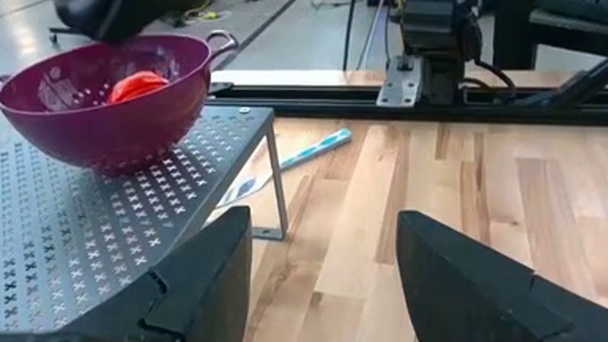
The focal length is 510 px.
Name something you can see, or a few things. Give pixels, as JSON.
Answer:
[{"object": "red fruit", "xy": [140, 87]}]

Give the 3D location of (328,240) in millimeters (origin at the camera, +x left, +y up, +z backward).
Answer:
(-22, -65, -494)

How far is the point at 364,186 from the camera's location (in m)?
0.564

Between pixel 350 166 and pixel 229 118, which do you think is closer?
pixel 229 118

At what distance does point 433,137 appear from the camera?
2.099 ft

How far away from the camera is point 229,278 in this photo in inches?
3.19

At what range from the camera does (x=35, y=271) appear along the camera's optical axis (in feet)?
0.926

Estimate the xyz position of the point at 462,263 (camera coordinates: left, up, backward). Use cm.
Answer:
(-2.4, -1.4, -8.1)

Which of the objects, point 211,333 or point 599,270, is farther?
point 599,270

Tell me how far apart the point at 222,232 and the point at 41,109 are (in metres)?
0.340

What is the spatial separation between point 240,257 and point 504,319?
43 millimetres

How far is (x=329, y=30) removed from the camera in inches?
136.83

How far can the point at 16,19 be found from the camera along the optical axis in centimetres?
470.5

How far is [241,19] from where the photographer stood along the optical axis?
3881 millimetres

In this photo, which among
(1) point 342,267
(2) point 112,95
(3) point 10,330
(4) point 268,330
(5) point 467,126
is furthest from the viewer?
(5) point 467,126

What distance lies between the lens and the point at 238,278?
0.292 ft

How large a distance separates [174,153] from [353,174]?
25.5 centimetres

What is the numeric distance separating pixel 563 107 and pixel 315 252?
0.375 metres
